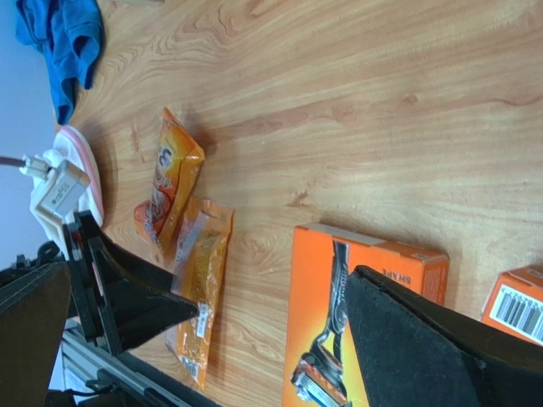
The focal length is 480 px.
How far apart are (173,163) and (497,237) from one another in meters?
0.280

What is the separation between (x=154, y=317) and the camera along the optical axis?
0.404 meters

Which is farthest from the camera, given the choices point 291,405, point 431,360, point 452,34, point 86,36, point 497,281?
point 86,36

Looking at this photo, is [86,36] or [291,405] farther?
[86,36]

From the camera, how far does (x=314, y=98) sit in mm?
348

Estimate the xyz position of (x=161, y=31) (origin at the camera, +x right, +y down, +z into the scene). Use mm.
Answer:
(-119, -185, 501)

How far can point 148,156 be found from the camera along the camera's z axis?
543 millimetres

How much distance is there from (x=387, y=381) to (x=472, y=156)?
18.4 centimetres

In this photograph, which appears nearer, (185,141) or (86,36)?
(185,141)

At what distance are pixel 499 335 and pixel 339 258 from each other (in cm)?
21.9

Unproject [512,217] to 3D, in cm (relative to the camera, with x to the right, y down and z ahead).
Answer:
(12.0, 0.7, 25.6)

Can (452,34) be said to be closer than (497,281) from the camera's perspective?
No

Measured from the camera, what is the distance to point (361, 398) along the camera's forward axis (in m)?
0.305

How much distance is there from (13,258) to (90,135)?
12.22 inches

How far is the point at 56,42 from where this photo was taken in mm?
661

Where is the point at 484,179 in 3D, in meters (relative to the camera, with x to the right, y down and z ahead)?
(0.110, -0.012, 0.264)

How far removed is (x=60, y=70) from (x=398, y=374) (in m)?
0.692

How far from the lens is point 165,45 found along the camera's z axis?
0.495 meters

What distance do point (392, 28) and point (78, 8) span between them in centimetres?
49.2

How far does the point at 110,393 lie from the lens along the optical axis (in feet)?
2.054

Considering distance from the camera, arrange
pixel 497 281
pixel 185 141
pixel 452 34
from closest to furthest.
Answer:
1. pixel 497 281
2. pixel 452 34
3. pixel 185 141

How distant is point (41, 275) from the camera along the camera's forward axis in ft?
0.393

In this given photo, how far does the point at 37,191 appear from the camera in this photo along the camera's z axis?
14.55 inches
